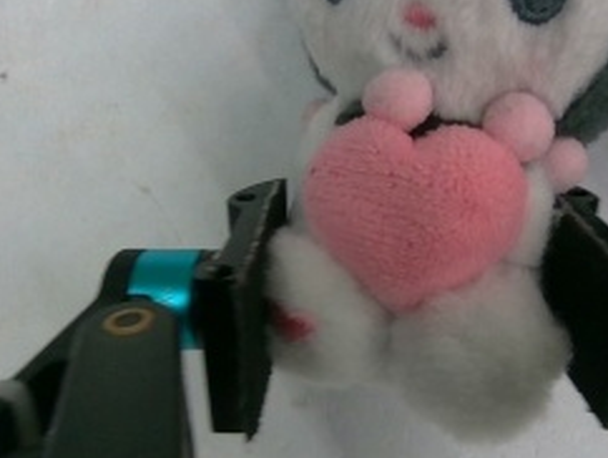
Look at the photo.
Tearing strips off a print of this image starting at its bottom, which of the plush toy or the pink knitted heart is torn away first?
The pink knitted heart
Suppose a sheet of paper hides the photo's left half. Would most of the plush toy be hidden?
No
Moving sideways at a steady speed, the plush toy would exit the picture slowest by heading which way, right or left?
Left
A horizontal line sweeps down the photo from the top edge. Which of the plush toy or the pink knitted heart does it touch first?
The plush toy
